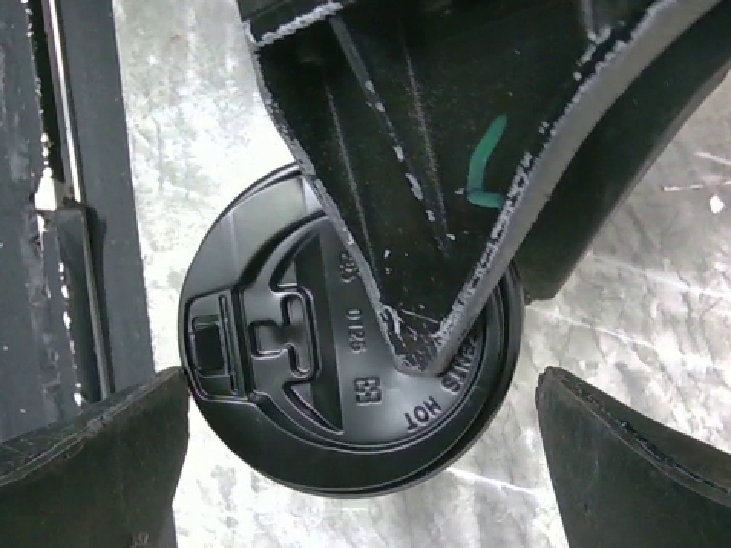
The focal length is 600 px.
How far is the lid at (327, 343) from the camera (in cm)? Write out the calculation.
Actual size: about 8.4 cm
Opposite edges: (187, 277), (490, 421)
Size in pixels = sqrt((490 - 187)^2 + (421 - 277)^2) = 335 px
Distance = focal length * actual size / size in pixels = 600 * 8.4 / 335 = 15.0 cm
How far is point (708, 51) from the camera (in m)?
0.136
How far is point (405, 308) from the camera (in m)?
0.133
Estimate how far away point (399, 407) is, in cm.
14.9
